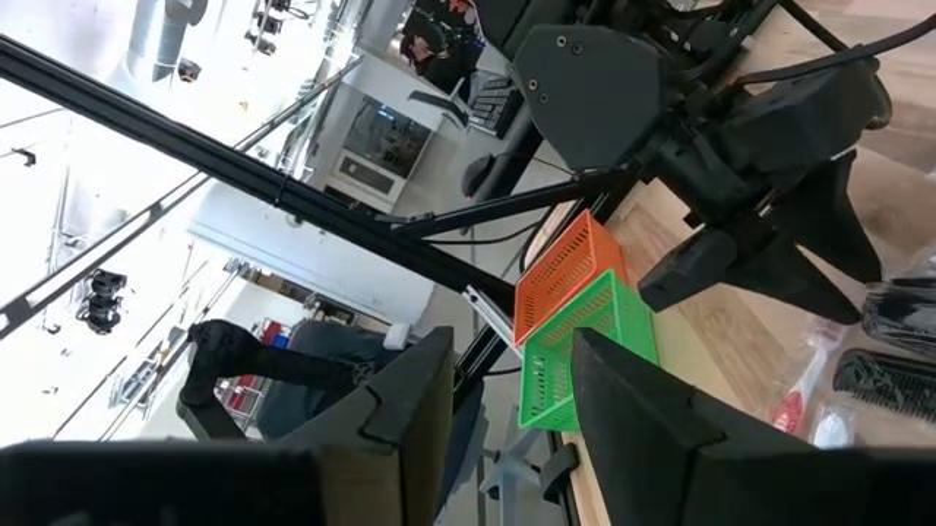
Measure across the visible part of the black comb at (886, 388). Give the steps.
Actual size ≈ 2.9 cm
Opposite edges: (882, 407), (895, 356)
Size in pixels = sqrt((895 - 882)^2 + (407 - 356)^2) = 53 px
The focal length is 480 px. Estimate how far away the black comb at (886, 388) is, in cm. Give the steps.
Depth = focal length * actual size / size in pixels = 480 * 2.9 / 53 = 26.3 cm
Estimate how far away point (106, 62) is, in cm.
312.7
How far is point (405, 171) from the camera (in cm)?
523.4
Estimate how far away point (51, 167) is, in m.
3.276
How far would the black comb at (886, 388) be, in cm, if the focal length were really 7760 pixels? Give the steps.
Depth = focal length * actual size / size in pixels = 7760 * 2.9 / 53 = 424.6 cm
